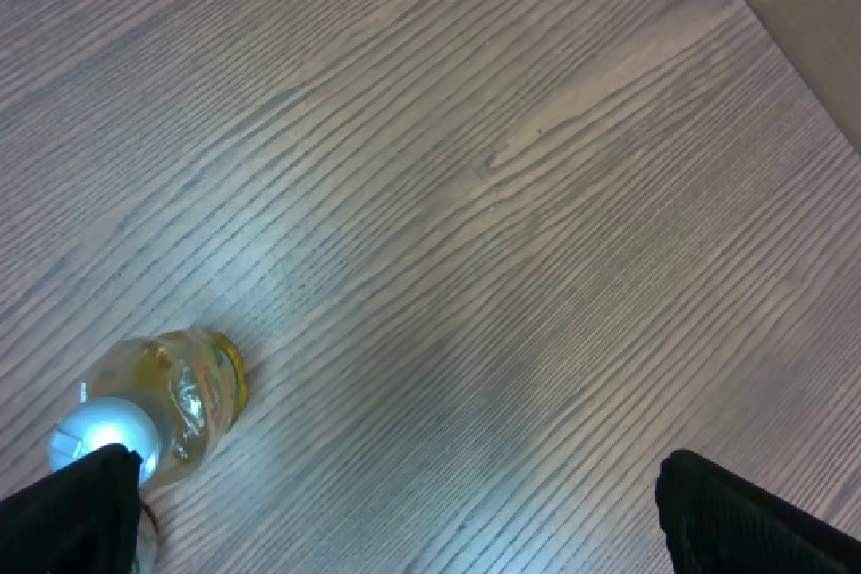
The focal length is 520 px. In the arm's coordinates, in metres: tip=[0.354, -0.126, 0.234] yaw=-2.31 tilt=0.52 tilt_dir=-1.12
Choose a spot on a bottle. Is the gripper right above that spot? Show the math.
Bottle: at (153, 410)
Where the gripper would land: (334, 358)
Error right in the picture ~ -0.067 m
Error up in the picture ~ -0.003 m
Picture right, in the arm's axes = (cos(yaw), sin(yaw)) = (cos(-2.31), sin(-2.31)) = (-0.674, -0.739)
Picture up, in the arm's axes = (-sin(yaw), cos(yaw)) = (0.739, -0.674)
Move = error right * picture right + error up * picture up = -0.067 * (-0.674, -0.739) + (-0.003) * (0.739, -0.674) = (0.043, 0.052) m
Target = tip + move = (0.354, -0.126) + (0.043, 0.052) = (0.397, -0.074) m
Length of the move = sqrt(0.043**2 + 0.052**2) = 0.067 m
Lined up (within 0.02 m)? 0.067 >= 0.02, so no
